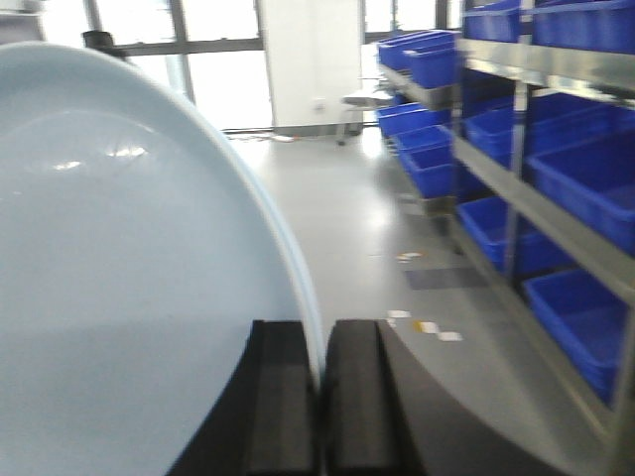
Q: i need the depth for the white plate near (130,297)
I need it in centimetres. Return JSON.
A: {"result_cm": 14.3}
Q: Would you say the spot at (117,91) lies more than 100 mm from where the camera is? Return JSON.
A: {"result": true}
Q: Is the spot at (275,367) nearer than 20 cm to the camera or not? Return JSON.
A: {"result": true}
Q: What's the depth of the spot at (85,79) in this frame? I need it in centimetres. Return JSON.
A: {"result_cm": 14.1}
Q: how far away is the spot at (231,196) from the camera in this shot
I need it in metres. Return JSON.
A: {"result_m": 0.134}
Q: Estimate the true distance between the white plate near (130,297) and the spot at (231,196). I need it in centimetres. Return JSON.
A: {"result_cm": 4.3}
